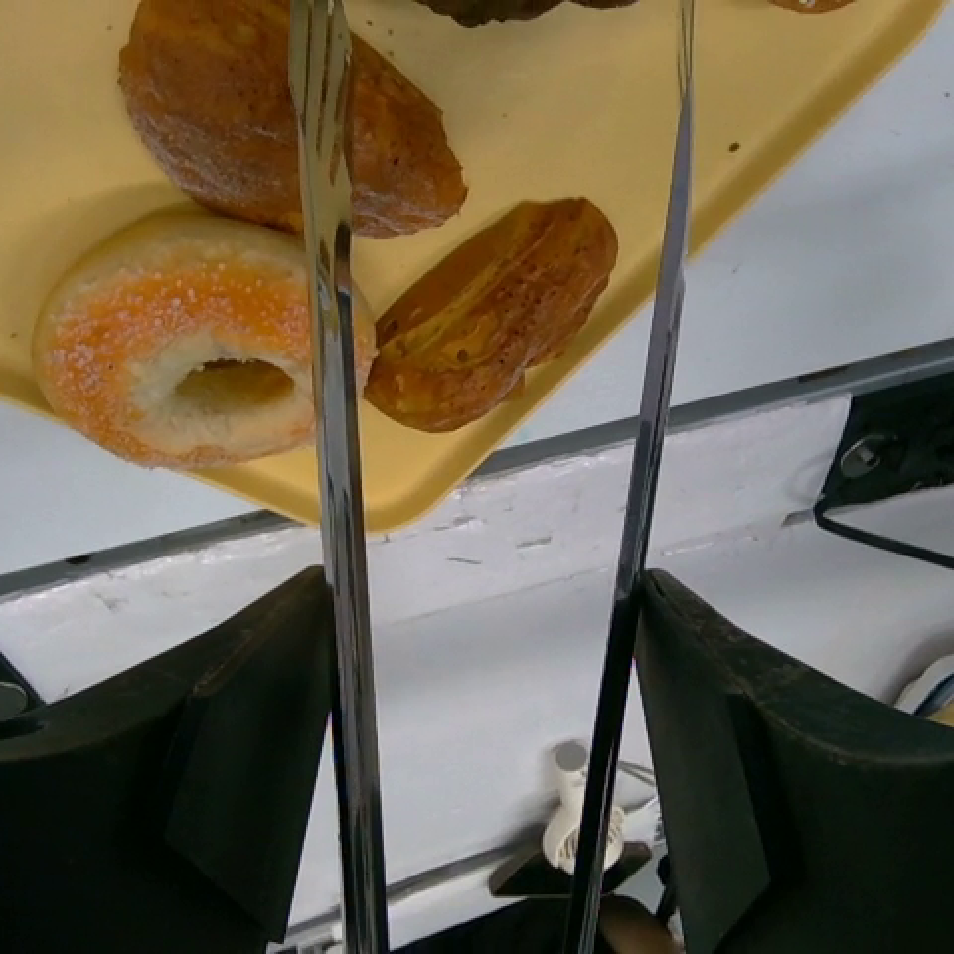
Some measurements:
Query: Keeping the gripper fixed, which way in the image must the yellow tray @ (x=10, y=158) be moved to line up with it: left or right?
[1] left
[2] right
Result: [2] right
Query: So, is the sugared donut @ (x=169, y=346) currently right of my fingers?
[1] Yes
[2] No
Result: [2] No
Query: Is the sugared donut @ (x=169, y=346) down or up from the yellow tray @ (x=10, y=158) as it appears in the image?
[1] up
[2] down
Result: [2] down
